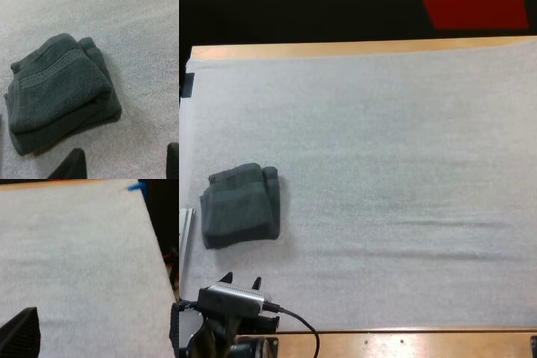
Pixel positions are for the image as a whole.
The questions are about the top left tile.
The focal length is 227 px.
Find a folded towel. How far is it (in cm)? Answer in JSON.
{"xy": [59, 89], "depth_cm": 31.8}
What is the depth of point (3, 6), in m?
0.50
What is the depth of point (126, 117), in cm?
33.0
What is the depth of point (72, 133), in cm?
33.0
